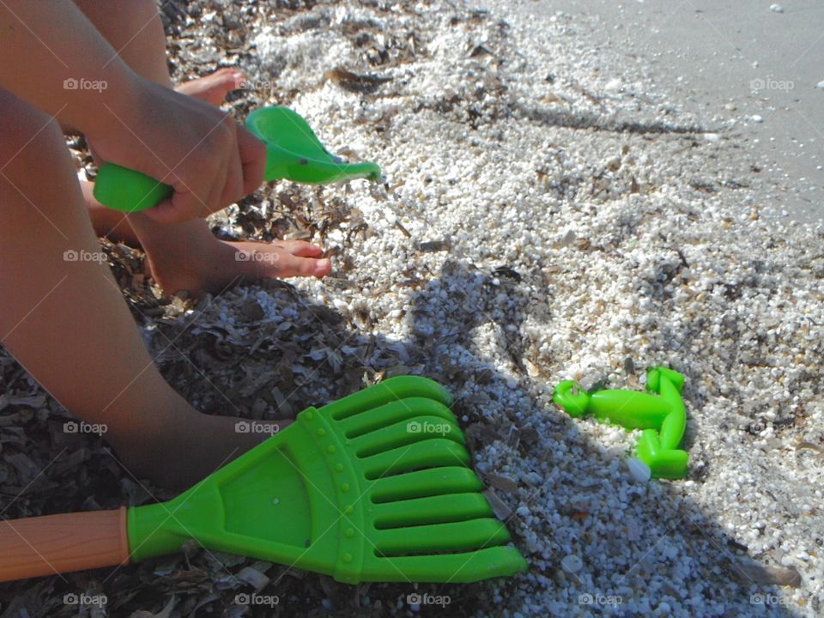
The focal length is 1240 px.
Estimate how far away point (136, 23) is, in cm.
99.7
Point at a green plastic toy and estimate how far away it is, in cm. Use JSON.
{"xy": [280, 163], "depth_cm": 89.9}
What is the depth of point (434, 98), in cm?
132.9
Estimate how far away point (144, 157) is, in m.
0.750
